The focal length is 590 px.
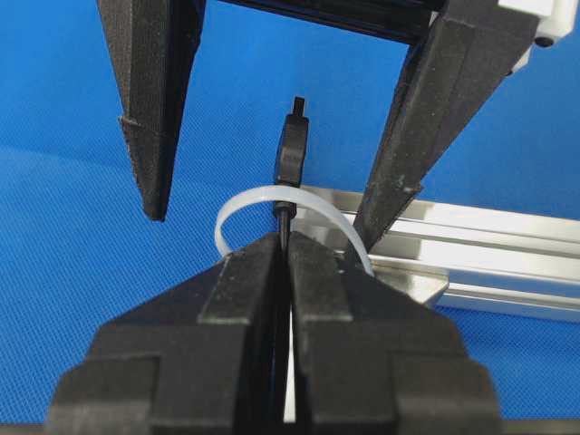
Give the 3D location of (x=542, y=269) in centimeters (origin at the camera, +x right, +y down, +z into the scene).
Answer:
(9.1, 1.6, 20.8)

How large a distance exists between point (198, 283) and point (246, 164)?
0.166 meters

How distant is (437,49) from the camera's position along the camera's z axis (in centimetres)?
12.4

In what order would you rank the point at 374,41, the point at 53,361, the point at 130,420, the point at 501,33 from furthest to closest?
the point at 374,41, the point at 53,361, the point at 501,33, the point at 130,420

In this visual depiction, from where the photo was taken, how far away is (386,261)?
0.676 feet

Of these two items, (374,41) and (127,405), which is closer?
(127,405)

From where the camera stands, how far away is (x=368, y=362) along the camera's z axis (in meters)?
0.073

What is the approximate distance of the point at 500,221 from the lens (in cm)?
21.8

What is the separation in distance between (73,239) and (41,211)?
0.068ft

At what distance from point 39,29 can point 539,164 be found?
266mm

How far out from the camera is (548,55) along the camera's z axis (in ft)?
1.097

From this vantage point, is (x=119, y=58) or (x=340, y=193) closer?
(x=119, y=58)

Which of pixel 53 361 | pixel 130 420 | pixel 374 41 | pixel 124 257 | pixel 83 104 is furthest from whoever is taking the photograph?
pixel 374 41

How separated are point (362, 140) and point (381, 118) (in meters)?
0.019

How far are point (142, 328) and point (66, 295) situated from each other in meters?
0.156

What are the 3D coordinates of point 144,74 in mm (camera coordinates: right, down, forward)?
(-32, -34, 132)

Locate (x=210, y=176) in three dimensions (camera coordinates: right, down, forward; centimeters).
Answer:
(-3.4, -2.2, 26.1)

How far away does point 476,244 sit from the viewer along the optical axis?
0.213 metres

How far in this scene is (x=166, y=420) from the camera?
0.063m

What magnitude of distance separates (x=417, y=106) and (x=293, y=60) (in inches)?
7.68

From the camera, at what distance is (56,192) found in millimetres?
249

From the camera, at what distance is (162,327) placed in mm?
79

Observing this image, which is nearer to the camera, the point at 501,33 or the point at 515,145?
the point at 501,33
